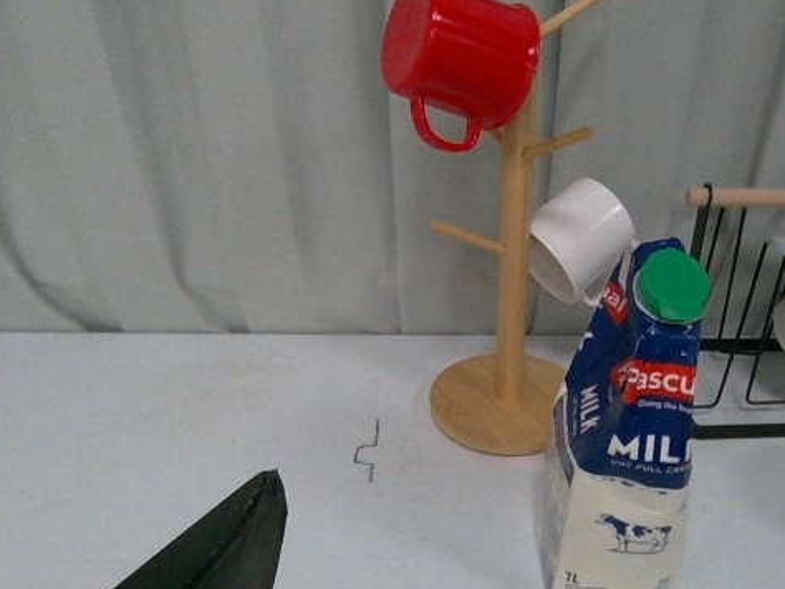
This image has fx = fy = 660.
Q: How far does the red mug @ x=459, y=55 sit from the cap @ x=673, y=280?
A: 17.0 cm
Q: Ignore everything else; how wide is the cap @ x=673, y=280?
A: 3.0 cm
